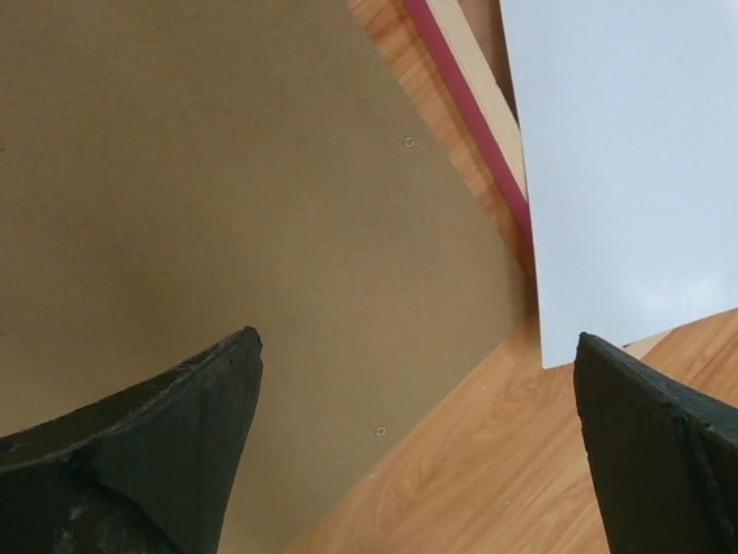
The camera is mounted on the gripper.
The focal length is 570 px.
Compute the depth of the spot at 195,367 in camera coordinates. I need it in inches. 4.6 inches
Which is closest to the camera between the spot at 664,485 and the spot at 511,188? the spot at 664,485
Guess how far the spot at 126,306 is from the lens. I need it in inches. 9.6 inches
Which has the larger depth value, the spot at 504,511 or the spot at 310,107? the spot at 504,511
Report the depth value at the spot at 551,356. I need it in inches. 12.1 inches
